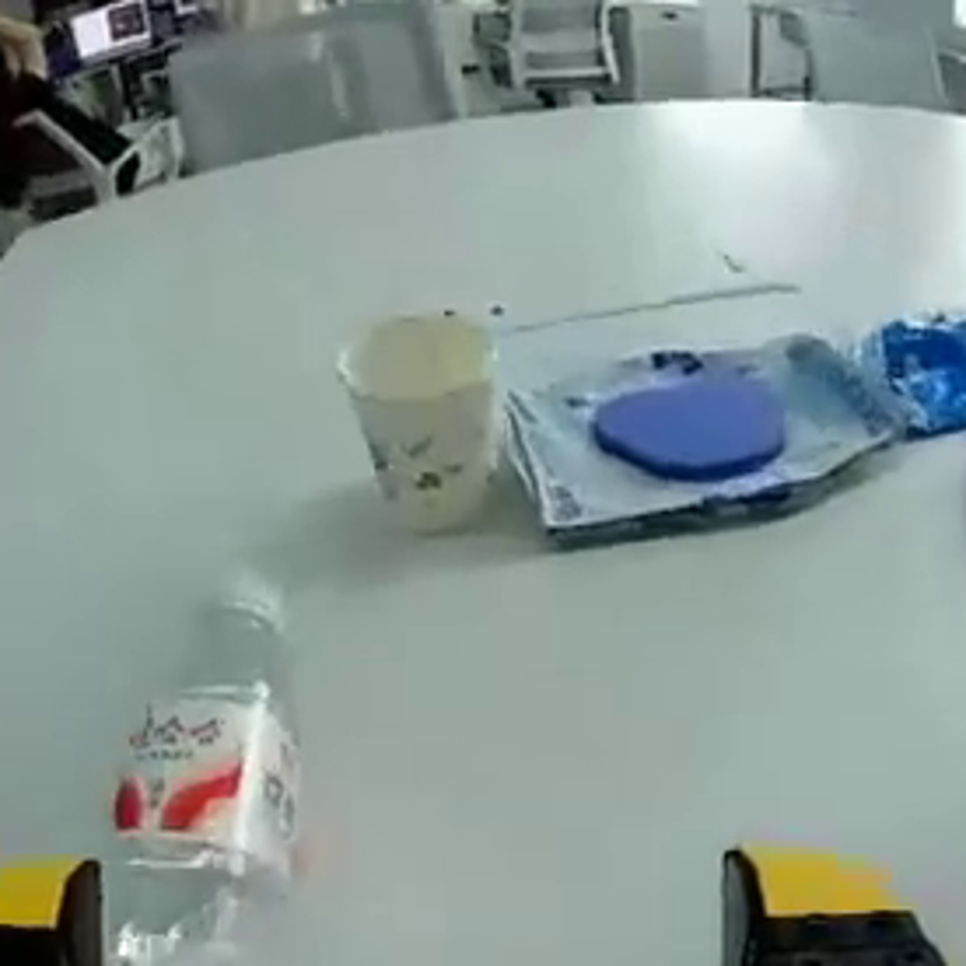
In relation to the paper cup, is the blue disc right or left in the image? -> Right
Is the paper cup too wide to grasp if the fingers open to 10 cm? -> No
